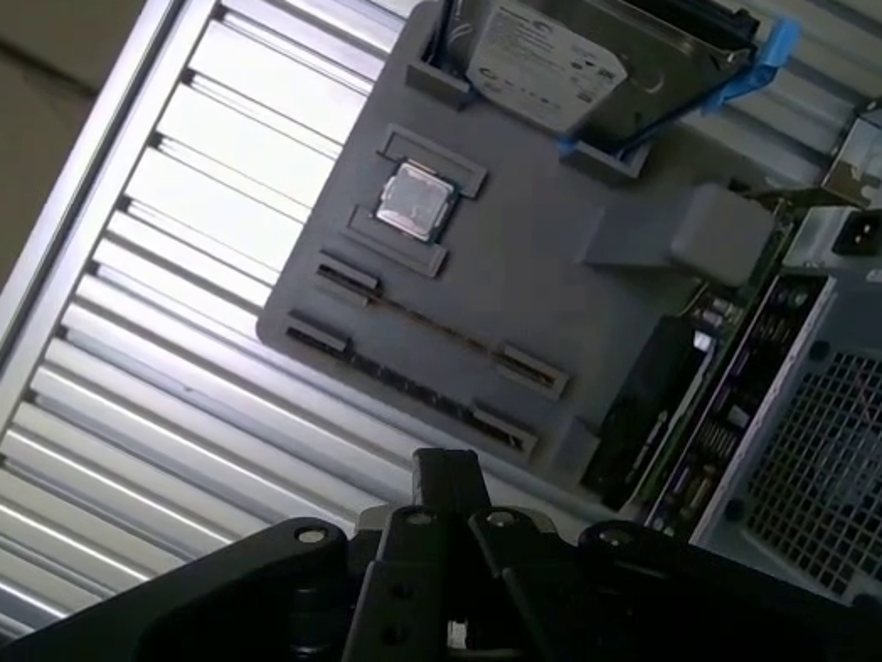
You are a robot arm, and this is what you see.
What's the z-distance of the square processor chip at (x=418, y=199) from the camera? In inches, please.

13.6 inches or so.

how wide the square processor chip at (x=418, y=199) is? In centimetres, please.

3.4 centimetres wide.

